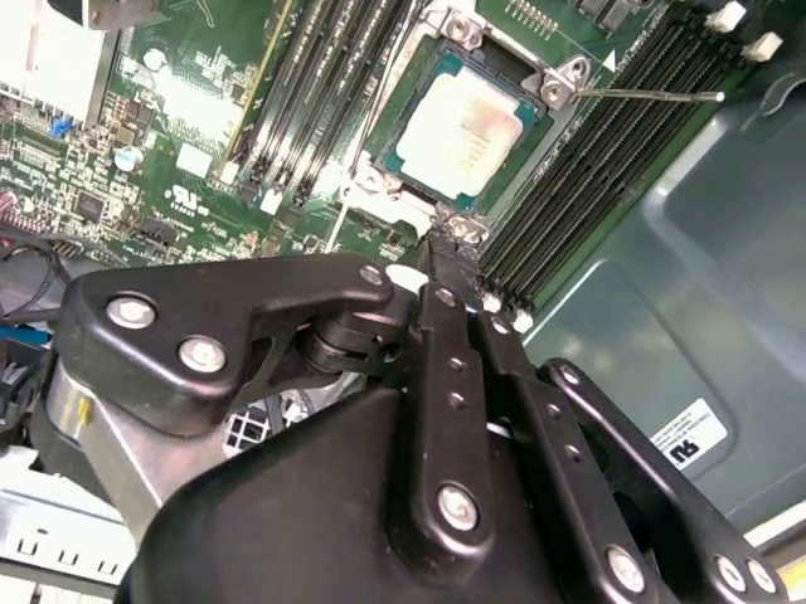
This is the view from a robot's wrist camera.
- To put the thin locking lever dead centre, is aiming the camera a bit more to the right the correct fix?
= yes
- To stack the cpu on top of the thin locking lever, which way across the picture must the cpu be moved, right or left?
= right
